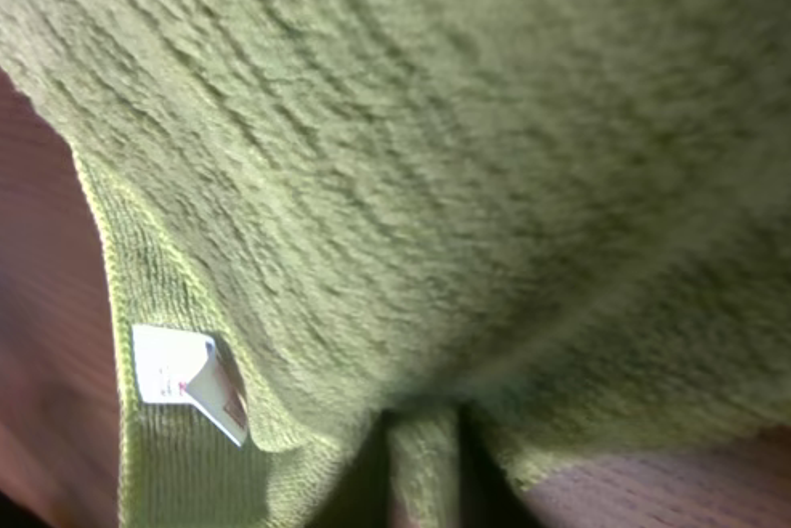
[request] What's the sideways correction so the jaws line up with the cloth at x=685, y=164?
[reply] 1.3 in to the right
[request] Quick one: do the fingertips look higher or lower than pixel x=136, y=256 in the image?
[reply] lower
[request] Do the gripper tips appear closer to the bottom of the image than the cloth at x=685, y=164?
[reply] yes
